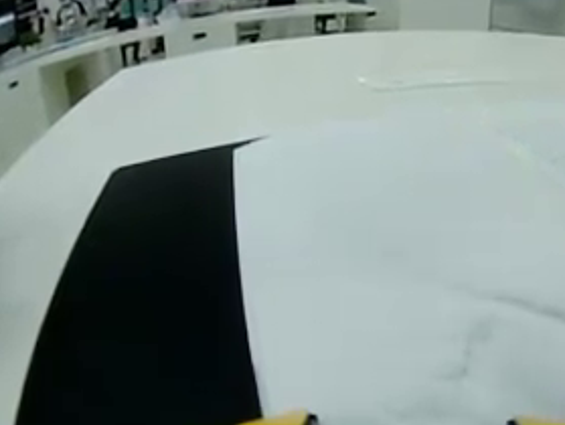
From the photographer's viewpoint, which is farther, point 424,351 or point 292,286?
point 292,286

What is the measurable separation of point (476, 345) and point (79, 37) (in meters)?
5.826

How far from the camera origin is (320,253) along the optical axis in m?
0.199

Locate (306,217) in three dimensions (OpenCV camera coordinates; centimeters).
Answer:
(1.3, 0.3, 23.1)

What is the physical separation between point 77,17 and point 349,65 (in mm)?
5576

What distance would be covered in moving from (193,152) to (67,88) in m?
2.621

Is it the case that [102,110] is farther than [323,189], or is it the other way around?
[102,110]

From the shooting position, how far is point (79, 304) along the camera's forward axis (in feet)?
0.648

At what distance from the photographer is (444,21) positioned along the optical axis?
2.578m

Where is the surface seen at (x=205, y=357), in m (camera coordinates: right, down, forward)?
(-0.032, 0.054, 0.157)

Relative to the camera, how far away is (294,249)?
20.6 cm

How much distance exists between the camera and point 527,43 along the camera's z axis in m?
0.816

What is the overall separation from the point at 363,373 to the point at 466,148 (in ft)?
0.647

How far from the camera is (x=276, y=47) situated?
866 mm

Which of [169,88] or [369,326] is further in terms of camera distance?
[169,88]

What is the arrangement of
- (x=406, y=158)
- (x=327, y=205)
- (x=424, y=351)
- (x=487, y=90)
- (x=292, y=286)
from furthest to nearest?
1. (x=487, y=90)
2. (x=406, y=158)
3. (x=327, y=205)
4. (x=292, y=286)
5. (x=424, y=351)

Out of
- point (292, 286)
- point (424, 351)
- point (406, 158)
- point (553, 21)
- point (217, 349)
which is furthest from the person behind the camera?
point (553, 21)

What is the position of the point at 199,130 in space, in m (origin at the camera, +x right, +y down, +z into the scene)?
(-0.083, -0.078, 0.406)

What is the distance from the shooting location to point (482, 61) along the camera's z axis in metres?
0.597

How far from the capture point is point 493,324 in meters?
0.138

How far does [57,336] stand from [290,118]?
286mm

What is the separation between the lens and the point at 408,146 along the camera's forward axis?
28.9cm

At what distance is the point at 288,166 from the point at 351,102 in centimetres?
17.1
